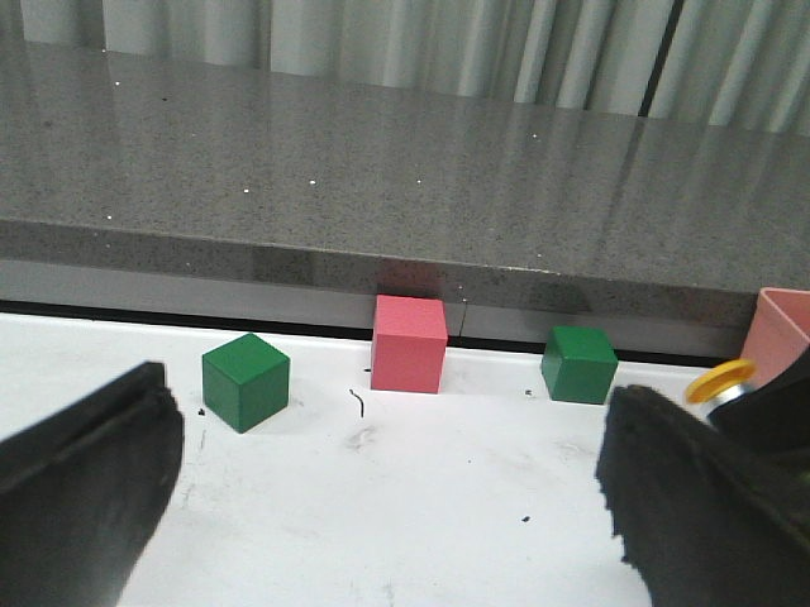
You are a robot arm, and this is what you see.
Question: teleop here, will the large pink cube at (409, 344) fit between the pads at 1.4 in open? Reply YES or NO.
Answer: NO.

